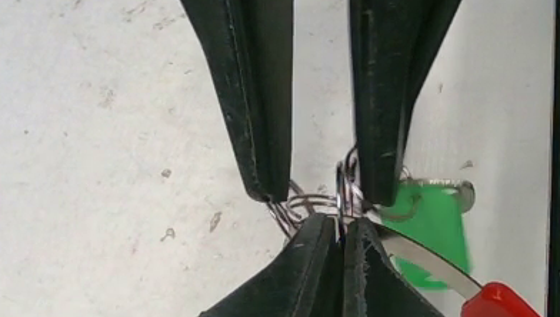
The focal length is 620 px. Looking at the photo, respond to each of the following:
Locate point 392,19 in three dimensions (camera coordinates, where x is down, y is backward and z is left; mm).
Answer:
(-28, -121, -23)

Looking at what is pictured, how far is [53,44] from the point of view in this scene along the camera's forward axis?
42.6 cm

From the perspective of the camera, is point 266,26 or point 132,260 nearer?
point 266,26

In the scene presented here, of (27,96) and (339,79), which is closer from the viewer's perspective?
(339,79)

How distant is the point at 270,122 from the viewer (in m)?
0.14

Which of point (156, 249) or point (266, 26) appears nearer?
point (266, 26)

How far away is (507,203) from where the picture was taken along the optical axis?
0.27 metres

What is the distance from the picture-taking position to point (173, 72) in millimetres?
378

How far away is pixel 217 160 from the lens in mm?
330

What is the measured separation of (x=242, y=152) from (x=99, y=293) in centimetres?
18.9

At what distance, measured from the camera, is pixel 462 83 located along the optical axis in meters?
0.31

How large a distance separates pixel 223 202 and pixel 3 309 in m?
0.12

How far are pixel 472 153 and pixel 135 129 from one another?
0.19m

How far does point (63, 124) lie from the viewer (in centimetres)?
37.9

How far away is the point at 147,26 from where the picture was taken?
410 millimetres

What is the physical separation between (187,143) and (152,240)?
0.190ft

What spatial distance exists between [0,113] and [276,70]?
0.30 meters

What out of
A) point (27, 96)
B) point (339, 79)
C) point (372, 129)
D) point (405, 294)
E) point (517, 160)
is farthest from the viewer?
point (27, 96)

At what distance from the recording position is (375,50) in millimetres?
125

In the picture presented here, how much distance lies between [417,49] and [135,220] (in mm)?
226

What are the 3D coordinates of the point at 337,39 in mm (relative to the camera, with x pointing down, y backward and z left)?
(-69, -355, -34)

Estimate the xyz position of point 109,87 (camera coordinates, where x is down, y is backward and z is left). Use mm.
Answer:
(-42, -386, 100)

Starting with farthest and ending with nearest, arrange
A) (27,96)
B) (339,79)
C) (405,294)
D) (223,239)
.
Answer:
(27,96) → (339,79) → (223,239) → (405,294)
